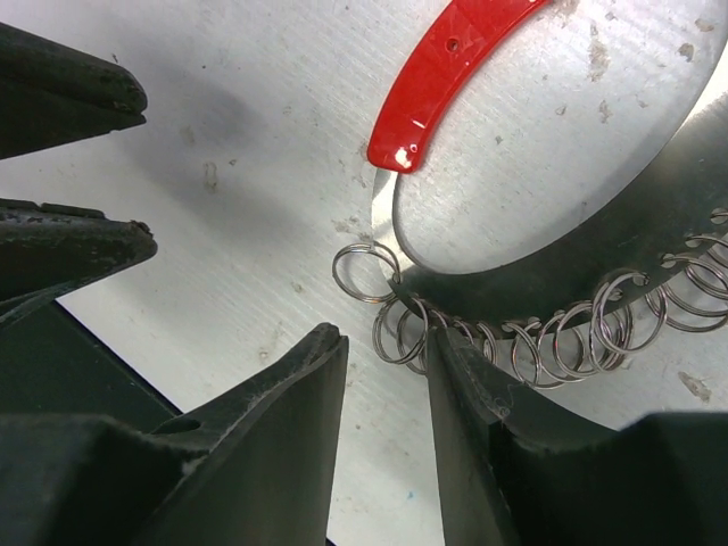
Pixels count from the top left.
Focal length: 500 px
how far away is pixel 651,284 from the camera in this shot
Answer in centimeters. 13.3 cm
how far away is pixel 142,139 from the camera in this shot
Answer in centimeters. 19.2 cm
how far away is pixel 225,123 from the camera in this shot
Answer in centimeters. 17.5 cm
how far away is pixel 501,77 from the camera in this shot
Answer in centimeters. 13.5 cm
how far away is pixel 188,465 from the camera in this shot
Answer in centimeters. 4.7 cm
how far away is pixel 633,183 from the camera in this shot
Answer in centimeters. 12.9 cm
